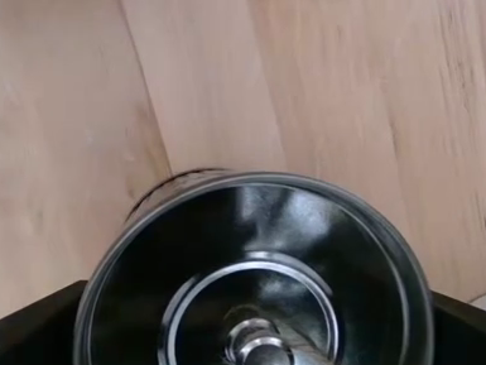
How far from the tips of my gripper is the squat silver holder @ column 255, row 321? (in centimeters) No need to be exact.

3 centimeters

